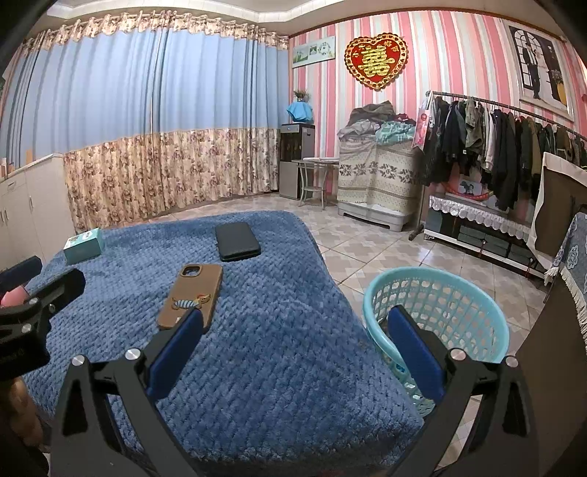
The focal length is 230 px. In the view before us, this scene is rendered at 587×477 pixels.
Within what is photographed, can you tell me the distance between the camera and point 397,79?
5.953 feet

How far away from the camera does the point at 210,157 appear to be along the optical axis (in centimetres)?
251.6

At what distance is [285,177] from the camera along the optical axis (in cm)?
303.5

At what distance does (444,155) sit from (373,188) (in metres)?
0.76

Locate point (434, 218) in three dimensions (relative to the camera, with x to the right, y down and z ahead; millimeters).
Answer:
(1258, -207, 1753)

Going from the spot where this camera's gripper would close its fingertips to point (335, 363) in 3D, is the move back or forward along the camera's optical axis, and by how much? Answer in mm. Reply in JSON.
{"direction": "forward", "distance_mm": 80}

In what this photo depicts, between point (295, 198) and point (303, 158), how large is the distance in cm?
56.0

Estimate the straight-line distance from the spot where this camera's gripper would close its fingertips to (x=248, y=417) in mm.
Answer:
133

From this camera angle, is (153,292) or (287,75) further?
(287,75)

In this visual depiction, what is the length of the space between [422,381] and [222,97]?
3.02m

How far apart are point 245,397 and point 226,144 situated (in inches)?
113.57

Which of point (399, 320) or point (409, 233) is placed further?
point (409, 233)

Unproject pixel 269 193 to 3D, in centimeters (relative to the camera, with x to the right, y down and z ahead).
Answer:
(-37.6, -70.4, 328.6)

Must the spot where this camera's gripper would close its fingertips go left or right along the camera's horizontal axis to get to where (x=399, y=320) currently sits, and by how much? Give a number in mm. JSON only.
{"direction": "right", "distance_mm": 50}

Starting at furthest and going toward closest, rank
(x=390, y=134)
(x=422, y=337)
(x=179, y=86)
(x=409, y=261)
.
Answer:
(x=179, y=86)
(x=390, y=134)
(x=409, y=261)
(x=422, y=337)

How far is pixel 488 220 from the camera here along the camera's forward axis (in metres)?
1.36

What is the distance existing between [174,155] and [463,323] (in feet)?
9.08

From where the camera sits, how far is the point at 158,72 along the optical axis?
5.308 ft

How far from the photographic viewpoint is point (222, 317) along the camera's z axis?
0.27 m

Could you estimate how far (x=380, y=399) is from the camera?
0.547 ft

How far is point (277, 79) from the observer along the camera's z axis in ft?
8.79

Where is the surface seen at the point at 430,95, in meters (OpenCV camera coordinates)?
(1.200, -1.285, 1.422)

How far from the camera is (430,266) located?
138.5 cm

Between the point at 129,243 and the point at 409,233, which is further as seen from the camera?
the point at 409,233

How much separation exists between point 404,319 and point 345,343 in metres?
0.16

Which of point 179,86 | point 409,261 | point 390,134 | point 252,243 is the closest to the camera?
point 252,243

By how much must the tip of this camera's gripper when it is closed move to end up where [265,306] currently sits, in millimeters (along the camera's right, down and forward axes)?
(-40, 52, 166)
